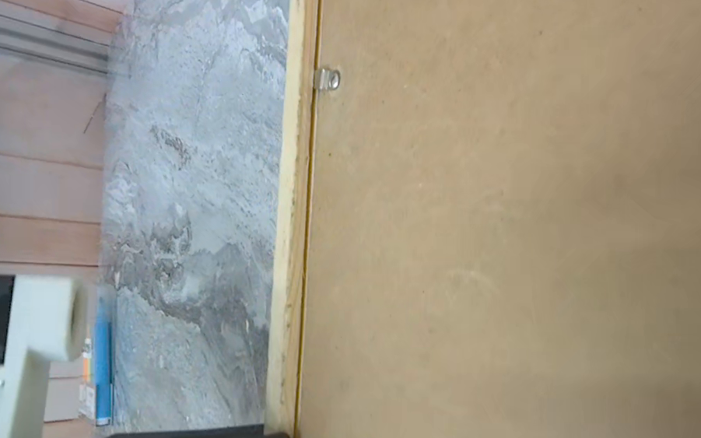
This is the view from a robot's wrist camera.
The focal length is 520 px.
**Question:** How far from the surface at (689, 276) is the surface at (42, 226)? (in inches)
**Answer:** 29.0 inches.

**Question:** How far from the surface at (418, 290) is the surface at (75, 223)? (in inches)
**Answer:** 25.9 inches.

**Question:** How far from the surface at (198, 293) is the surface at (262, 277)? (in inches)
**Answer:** 3.8 inches.

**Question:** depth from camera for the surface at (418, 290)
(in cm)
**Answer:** 17.2 centimetres.

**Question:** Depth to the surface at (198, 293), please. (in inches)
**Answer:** 14.1 inches.

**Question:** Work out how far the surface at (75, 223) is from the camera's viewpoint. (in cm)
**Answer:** 70.0 centimetres.

